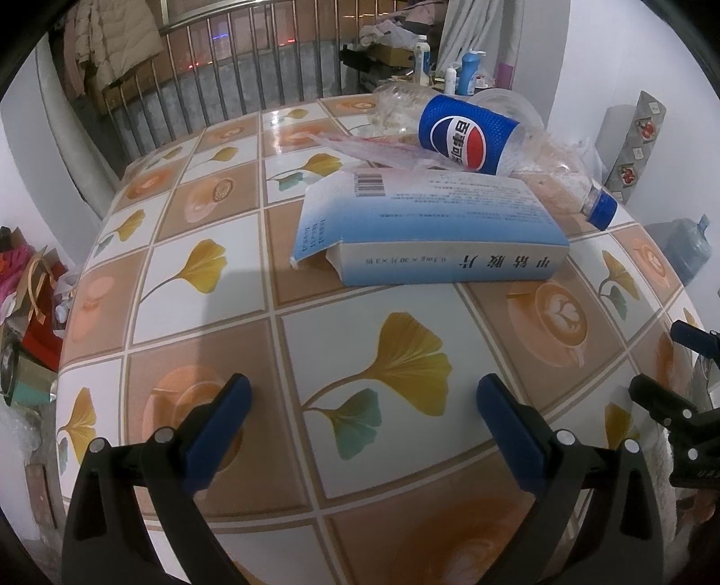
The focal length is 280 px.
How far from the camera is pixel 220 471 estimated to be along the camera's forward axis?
8.9 cm

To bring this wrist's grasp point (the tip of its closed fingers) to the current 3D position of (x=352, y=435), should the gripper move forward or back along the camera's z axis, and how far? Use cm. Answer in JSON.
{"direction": "back", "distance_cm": 3.0}

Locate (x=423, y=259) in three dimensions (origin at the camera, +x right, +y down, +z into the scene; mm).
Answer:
(31, -21, 130)

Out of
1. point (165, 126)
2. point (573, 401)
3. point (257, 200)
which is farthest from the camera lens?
point (165, 126)

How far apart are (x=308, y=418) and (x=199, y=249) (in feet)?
0.445

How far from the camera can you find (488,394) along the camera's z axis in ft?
0.311

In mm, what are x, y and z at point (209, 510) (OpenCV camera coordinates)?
(-62, 86, 78)

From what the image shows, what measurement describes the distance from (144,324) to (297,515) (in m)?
0.136

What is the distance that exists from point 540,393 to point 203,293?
186mm

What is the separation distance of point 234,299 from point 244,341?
0.092ft

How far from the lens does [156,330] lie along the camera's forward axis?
0.421 feet

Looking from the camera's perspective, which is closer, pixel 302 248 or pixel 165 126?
pixel 302 248

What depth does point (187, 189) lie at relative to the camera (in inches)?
8.61

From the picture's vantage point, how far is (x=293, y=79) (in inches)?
59.35

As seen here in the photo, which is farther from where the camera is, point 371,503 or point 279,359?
point 279,359

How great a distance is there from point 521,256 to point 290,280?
0.125 meters

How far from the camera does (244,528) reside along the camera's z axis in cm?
7.5

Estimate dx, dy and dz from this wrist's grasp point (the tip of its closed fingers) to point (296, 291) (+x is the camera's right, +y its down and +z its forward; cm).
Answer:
(-3.3, -4.1, 1.2)

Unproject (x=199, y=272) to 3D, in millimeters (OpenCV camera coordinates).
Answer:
(-101, -19, 152)

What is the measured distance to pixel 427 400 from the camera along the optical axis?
0.354ft

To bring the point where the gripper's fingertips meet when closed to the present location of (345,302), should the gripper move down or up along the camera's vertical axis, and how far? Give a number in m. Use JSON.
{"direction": "up", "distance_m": 0.035}

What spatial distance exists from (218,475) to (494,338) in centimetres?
14.1

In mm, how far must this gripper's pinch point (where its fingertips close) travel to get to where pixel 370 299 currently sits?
38

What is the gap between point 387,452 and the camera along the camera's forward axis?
9.6cm

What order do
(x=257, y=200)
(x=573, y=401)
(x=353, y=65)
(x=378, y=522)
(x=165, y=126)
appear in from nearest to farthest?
(x=378, y=522) → (x=573, y=401) → (x=257, y=200) → (x=353, y=65) → (x=165, y=126)

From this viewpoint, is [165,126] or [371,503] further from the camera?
[165,126]

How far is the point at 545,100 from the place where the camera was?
761 mm
